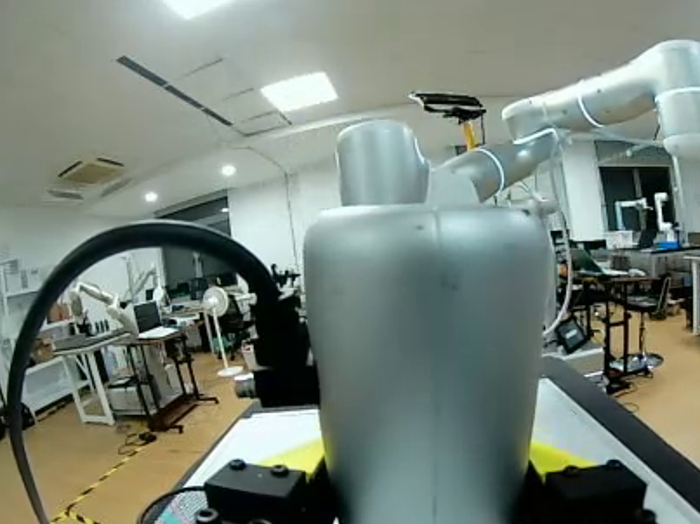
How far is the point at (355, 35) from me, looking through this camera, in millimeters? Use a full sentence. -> Along the camera's viewing axis, the point at (355, 35) is 2361 millimeters out.
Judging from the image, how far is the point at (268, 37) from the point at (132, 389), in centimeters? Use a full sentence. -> The direct distance between the point at (268, 37) and the point at (132, 389) works out to 293.1 centimeters.
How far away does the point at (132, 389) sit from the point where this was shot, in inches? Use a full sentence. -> Seen from the camera, the point at (132, 389) lies at a depth of 105.0 inches.
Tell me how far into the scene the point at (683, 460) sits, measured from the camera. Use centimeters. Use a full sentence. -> The depth of the point at (683, 460) is 23.3 centimeters.
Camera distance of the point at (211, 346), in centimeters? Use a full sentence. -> In camera coordinates, the point at (211, 346) has a depth of 505.2 centimeters.
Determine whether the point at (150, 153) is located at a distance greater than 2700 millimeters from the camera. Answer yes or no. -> Yes.
